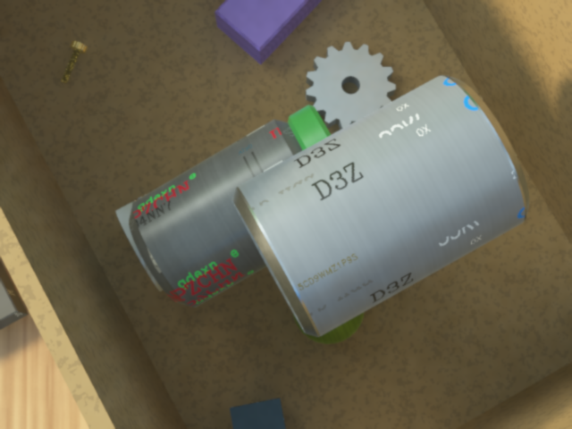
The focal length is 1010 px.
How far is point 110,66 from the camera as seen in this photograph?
606 millimetres

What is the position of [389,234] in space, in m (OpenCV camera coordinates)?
(0.041, 0.008, 0.407)

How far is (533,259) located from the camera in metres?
0.59

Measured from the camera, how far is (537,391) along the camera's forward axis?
1.758 ft

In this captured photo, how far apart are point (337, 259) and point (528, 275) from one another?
21.7 cm

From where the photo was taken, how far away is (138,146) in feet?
1.96

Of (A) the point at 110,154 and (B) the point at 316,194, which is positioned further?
(A) the point at 110,154

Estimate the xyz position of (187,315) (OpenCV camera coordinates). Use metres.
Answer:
(-0.057, 0.058, 0.582)

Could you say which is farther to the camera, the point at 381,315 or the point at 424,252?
the point at 381,315

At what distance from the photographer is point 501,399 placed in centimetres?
57.4

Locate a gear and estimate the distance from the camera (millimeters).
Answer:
(342, 73), 593 millimeters

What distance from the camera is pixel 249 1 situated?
584mm

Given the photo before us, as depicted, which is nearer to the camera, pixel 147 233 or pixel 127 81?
pixel 147 233

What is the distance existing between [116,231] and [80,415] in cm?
10.7

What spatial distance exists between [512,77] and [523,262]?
11.3 centimetres

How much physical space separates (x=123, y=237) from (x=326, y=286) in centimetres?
21.3

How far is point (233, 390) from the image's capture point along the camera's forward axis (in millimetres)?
575

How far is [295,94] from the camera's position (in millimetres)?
603
